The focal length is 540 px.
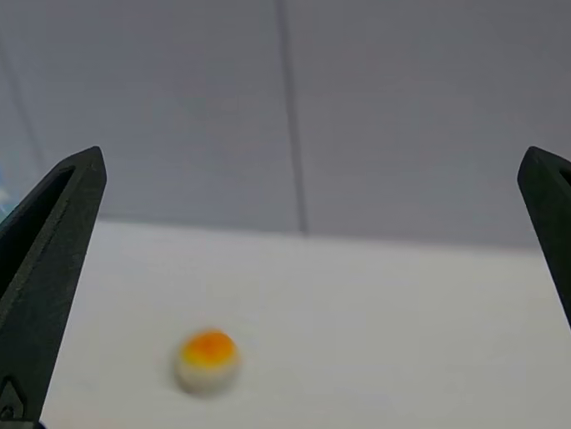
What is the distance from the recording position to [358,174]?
71.5cm

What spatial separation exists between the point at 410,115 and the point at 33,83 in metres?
0.535

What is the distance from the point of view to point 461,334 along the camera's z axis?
1.998ft

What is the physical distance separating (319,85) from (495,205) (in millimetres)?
269

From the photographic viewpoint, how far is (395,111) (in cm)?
65.2

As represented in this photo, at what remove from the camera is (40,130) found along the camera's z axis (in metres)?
0.814

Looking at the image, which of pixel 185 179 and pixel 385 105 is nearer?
pixel 385 105

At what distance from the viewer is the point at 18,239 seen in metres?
0.096

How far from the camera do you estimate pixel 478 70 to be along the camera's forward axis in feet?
1.969

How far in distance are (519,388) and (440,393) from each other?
0.249 ft

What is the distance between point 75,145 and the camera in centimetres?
81.1

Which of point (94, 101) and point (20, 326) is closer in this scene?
point (20, 326)

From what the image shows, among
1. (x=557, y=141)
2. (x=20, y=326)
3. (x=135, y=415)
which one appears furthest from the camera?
(x=557, y=141)

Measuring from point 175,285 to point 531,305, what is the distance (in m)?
0.435

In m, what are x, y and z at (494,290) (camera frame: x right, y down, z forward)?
(0.248, 0.090, 0.660)

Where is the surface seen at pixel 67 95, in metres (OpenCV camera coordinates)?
(-0.316, -0.172, 0.765)

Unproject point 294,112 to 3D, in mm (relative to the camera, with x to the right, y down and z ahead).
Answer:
(11, -130, 685)

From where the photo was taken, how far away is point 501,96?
611 mm

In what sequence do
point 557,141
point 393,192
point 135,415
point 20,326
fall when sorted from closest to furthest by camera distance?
point 20,326
point 135,415
point 557,141
point 393,192

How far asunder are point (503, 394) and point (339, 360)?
162 mm

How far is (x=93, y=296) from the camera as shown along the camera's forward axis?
2.337 feet

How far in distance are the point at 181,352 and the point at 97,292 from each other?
0.213m

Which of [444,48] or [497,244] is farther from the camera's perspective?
[497,244]
